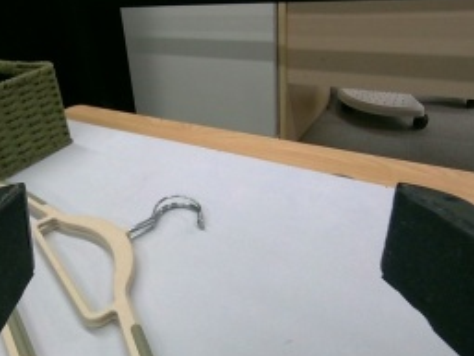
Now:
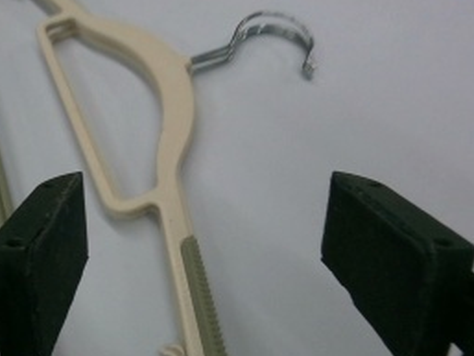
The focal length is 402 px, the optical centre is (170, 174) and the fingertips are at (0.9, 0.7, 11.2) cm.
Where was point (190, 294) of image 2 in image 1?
[139, 355]
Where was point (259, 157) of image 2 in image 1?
[177, 277]
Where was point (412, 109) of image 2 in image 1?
[265, 235]
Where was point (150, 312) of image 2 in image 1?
out of view
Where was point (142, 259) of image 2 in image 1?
[111, 348]
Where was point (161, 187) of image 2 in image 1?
[117, 301]
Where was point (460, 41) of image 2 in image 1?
[287, 192]
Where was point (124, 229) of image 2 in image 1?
[97, 333]
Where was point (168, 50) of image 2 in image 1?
[114, 226]
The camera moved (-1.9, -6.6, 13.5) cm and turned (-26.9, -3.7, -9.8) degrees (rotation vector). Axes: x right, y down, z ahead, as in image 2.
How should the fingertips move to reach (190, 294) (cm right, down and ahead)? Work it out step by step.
In image 1: (139, 355)
Lens distortion: small
Without the rotation = (139, 355) rotated by (26.9, 3.7, 9.8) degrees = (155, 151)
Disparity in y = 151 − 294 = -143 px
Pixels from centre = 151 − 174 = -23 px
Depth = (focal length × move down − pixels from centre × move ahead) ÷ disparity = (402 × (-6.6) − (-23) × 13.5) ÷ (-143) = (-2653.2 − (-310.5)) ÷ (-143) = -2342.7 ÷ (-143) = 16.4 cm
Right of the camera = (x − centre x) × depth ÷ focal length = (190 − 170) × 16.4 ÷ 402 = 0.8 cm
Down from the camera = (y − centre y) × depth ÷ focal length = (294 − 174) × 16.4 ÷ 402 = 4.9 cm
From the fingertips = (right, down, depth) − fingertips = (0.8, 4.9, 16.4) − (0.9, 0.7, 11.2) = (-0.1, 4.2, 5.2) cm
Between the fingers? no
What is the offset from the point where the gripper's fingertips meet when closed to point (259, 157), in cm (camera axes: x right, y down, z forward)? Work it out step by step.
In image 1: (177, 277)
Lens distortion: small
Without the rotation = (177, 277) rotated by (26.9, 3.7, 9.8) degrees = (202, 88)
Disparity in y = 88 − 157 = -69 px
Pixels from centre = 88 − 174 = -86 px
Depth = (focal length × move down − pixels from centre × move ahead) ÷ disparity = (402 × (-6.6) − (-86) × 13.5) ÷ (-69) = (-2653.2 − (-1161)) ÷ (-69) = -1492.2 ÷ (-69) = 21.6 cm
Right of the camera = (x − centre x) × depth ÷ focal length = (259 − 170) × 21.6 ÷ 402 = 4.8 cm
Down from the camera = (y − centre y) × depth ÷ focal length = (157 − 174) × 21.6 ÷ 402 = -0.9 cm
From the fingertips = (right, down, depth) − fingertips = (4.8, -0.9, 21.6) − (0.9, 0.7, 11.2) = (3.9, -1.6, 10.4) cm
Between the fingers? no
